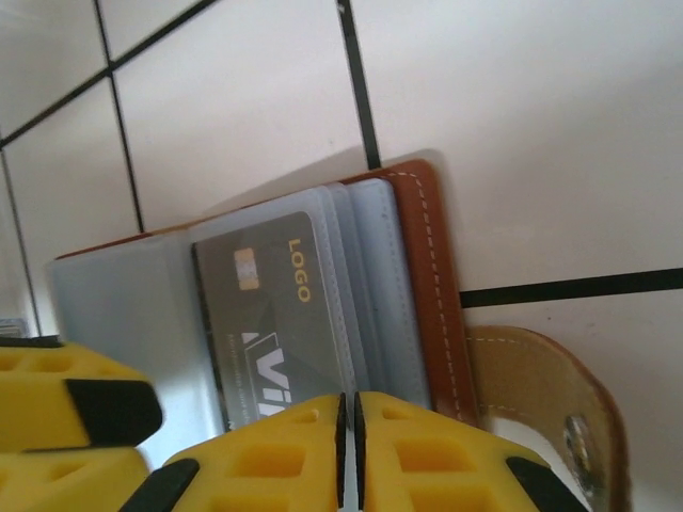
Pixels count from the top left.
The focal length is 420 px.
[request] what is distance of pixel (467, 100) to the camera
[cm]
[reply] About 9.3cm.
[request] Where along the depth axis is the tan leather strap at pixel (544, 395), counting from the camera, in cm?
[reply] About 9.0cm.
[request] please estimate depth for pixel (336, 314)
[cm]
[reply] About 9.8cm.
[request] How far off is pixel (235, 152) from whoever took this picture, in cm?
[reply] About 13.0cm.
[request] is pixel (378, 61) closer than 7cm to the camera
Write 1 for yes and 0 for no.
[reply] 0
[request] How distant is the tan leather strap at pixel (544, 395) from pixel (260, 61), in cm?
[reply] About 11.3cm.
